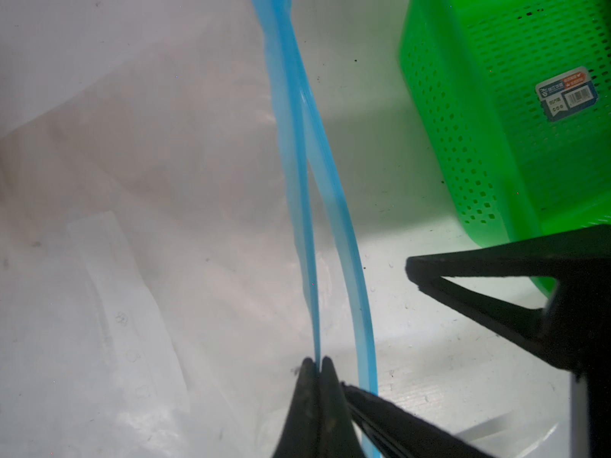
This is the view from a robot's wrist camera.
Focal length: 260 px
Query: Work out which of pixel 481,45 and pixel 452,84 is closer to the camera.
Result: Pixel 452,84 sits closer.
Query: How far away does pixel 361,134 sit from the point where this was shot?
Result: Close to 21.6 centimetres.
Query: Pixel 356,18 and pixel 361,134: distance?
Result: About 9.8 centimetres apart.
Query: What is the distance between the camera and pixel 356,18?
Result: Somewhere near 22.2 centimetres.
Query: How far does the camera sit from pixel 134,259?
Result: It's about 20.3 centimetres away.
